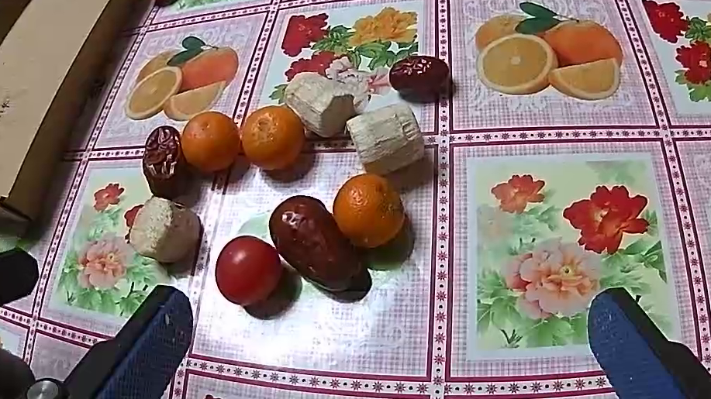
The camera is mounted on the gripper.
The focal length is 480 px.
**Question:** Horizontally in the photo, is the path from the tray located at x=19, y=77 to the date located at x=315, y=242 to the right or to the left?
[A] right
[B] left
**Answer:** A

**Question:** To bring the date located at x=315, y=242 over to the tray located at x=19, y=77, does the robot need to move it down or up in the image?
[A] up
[B] down
**Answer:** A

**Question:** In this image, would the orange located at x=368, y=209 be right or left of the tray located at x=19, y=77?
[A] left
[B] right
**Answer:** B

**Question:** Toward the tray located at x=19, y=77 in the image: is the orange located at x=368, y=209 moved up or down?
[A] up
[B] down
**Answer:** A

**Question:** Does the orange located at x=368, y=209 measure narrower than 0.02 m?
[A] No
[B] Yes
**Answer:** A

**Question:** Which way, closer to the camera or farther from it, must the tray located at x=19, y=77 be carried to arrive at the orange located at x=368, y=209?
[A] closer
[B] farther
**Answer:** A

**Question:** From where the camera sits, is the date located at x=315, y=242 farther or closer than the tray located at x=19, y=77?
[A] closer
[B] farther
**Answer:** A

